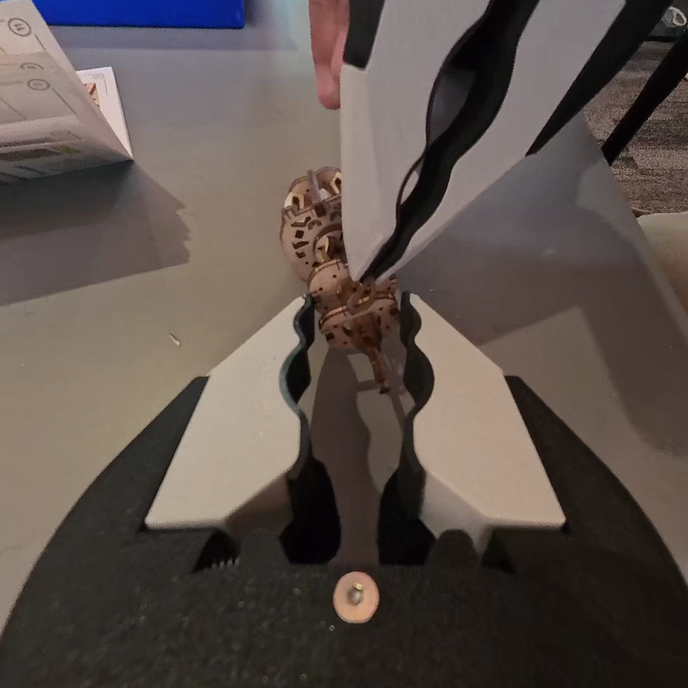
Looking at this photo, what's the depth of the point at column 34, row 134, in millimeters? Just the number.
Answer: 146
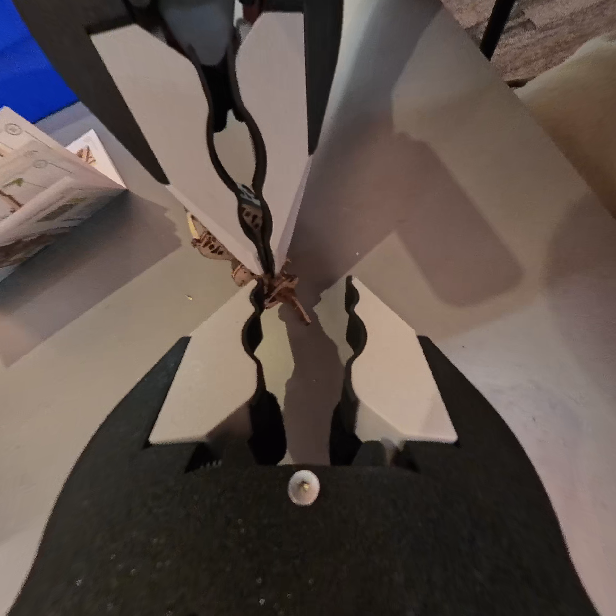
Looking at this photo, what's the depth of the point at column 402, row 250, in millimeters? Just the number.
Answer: 168
